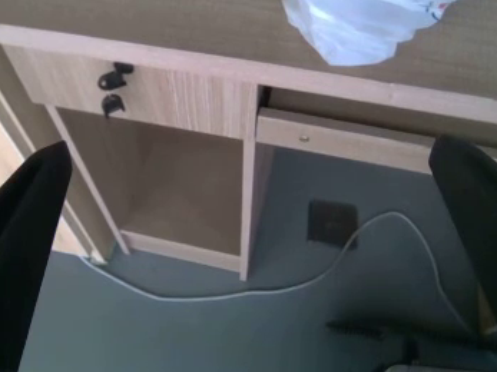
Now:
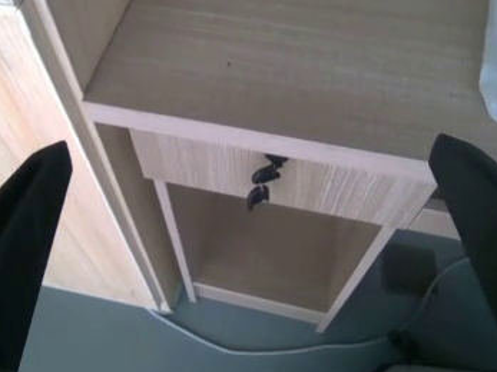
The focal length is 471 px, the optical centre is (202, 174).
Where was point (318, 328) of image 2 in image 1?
[241, 276]
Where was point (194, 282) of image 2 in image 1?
[120, 230]
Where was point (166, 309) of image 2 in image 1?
[99, 259]
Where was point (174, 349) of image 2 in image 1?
[106, 296]
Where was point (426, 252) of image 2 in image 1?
[348, 207]
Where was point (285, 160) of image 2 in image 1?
[132, 70]
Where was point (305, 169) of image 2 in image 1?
[151, 79]
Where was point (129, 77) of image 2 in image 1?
out of view
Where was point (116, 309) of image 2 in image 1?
[55, 261]
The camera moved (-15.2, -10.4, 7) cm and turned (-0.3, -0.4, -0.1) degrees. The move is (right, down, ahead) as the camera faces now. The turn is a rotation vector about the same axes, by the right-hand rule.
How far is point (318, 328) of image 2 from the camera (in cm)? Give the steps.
In image 1: (241, 276)
Lens distortion: small
Corrected for the turn = (241, 276) rotated by (0.3, 0.4, 0.1) degrees = (244, 274)
Shift in x = 244 - 318 = -74 px
Pixels from centre = 244 - 202 = 42 px
Depth = (focal length * move right - pixels from centre * move ahead) / shift = (471 * (-15.2) - 42 * 7) / (-74) = (-7159.2 - 294) / (-74) = -7453.2 / (-74) = 100.7 cm
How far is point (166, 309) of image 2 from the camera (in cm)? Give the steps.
In image 1: (99, 259)
Lens distortion: small
Corrected for the turn = (99, 259) rotated by (0.3, 0.4, 0.1) degrees = (102, 256)
Shift in x = 102 - 166 = -64 px
Pixels from centre = 102 - 202 = -100 px
Depth = (focal length * move right - pixels from centre * move ahead) / shift = (471 * (-15.2) - (-100) * 7) / (-64) = (-7159.2 - (-700)) / (-64) = -6459.2 / (-64) = 100.9 cm
